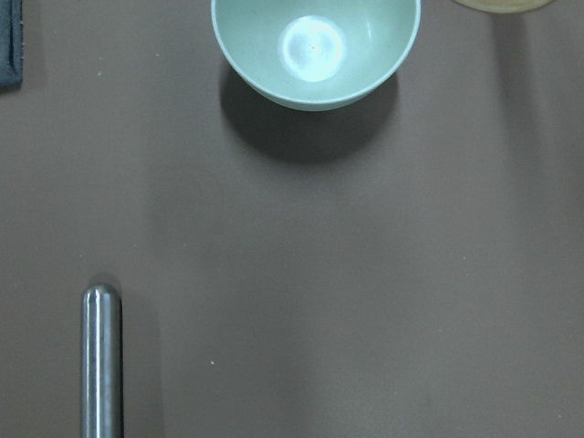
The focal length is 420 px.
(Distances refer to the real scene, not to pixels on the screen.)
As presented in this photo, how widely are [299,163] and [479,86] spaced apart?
14.8 centimetres

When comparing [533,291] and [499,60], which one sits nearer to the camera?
[533,291]

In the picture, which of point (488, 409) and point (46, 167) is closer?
point (488, 409)

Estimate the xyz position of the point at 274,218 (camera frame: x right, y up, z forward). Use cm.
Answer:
(-1.4, -0.1, 30.7)

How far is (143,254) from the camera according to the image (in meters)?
0.30

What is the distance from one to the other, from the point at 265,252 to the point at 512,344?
0.18m

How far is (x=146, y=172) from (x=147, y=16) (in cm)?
12.5

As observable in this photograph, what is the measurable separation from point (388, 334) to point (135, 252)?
190mm

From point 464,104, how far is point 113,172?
0.27m

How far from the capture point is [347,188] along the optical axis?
309 mm

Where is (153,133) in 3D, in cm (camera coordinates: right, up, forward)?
(-10.5, 6.3, 31.7)

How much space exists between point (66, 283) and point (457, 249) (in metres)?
0.28

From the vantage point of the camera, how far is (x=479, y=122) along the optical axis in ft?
1.03

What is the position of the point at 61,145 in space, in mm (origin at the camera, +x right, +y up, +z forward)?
(-174, 54, 317)

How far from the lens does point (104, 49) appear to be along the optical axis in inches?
12.87

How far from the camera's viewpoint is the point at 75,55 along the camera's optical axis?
0.33 meters

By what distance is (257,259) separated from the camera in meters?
0.30

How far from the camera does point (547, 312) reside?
295mm

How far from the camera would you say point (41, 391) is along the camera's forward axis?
0.962 ft

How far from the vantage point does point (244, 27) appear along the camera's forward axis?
297 mm
